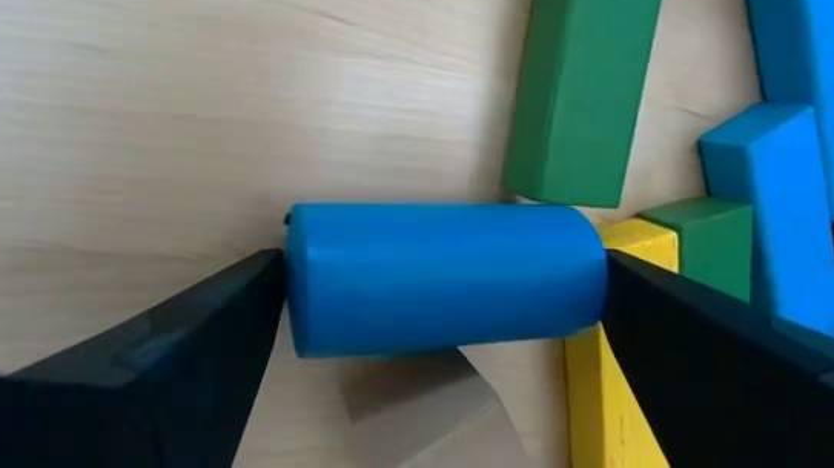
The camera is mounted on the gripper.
- If the blue cylinder at (443, 280) slid steadily leftward across the picture while the long green bar stayed put, would their side-to-side gap shrink at first?
- no
- If this photo were rotated 180 degrees, would the long green bar end up to the left or right of the blue cylinder at (443, 280)?
- left
- Sorting by position in the frame with the lowest in the image listed first, which of the blue cylinder at (443, 280) or the long green bar comes first?
- the blue cylinder
